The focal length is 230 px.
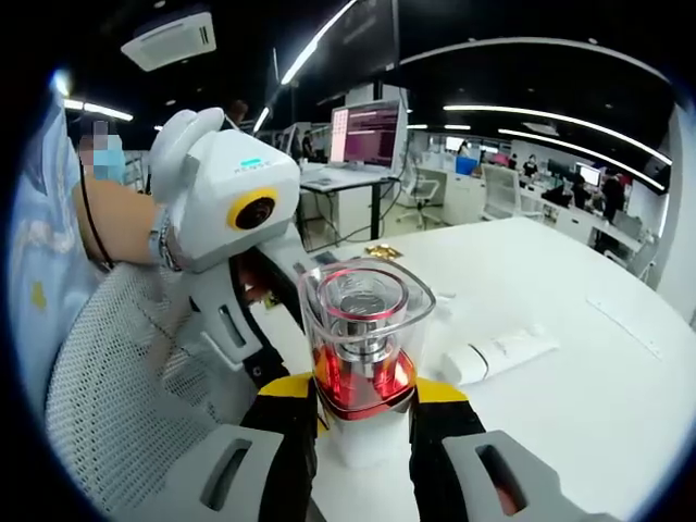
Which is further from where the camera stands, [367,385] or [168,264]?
[168,264]

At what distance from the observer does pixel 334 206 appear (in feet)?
6.65

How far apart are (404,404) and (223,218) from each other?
0.11 metres

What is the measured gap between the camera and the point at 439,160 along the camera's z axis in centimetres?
294.5

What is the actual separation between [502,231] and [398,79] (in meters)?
4.46

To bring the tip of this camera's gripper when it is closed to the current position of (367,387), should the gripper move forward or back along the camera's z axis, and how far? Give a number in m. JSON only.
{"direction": "back", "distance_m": 0.052}

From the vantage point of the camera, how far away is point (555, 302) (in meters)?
0.33

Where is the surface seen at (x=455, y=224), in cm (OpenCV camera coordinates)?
(122.2, -63.0, 282.9)

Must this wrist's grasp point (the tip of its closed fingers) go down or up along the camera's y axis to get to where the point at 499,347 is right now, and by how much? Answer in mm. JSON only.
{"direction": "down", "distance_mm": 29}

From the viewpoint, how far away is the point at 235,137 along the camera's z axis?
0.09m

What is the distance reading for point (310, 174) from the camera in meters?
0.68

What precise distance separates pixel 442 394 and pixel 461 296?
29.5 centimetres

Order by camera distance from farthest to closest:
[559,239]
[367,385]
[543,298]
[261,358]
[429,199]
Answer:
[429,199]
[559,239]
[543,298]
[261,358]
[367,385]

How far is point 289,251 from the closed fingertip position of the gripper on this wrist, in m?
0.10

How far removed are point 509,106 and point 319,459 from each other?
545.8 centimetres

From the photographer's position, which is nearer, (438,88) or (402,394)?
(402,394)

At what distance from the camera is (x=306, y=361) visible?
0.779 ft

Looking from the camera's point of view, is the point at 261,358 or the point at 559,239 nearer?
the point at 261,358

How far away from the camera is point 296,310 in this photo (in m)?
0.16

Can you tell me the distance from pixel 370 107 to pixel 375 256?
52.0 centimetres

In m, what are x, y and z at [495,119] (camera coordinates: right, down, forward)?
(2.935, -3.393, 3.618)

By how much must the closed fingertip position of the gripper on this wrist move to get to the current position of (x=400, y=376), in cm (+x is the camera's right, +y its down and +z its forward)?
(0.3, -1.5, -4.7)

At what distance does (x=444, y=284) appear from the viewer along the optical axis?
379 mm

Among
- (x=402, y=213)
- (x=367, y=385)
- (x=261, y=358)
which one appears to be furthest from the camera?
(x=402, y=213)

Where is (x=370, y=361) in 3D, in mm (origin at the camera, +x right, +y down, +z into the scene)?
(3, 30, 72)

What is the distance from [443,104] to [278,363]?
5630 mm

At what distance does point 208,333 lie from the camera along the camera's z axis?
108 mm
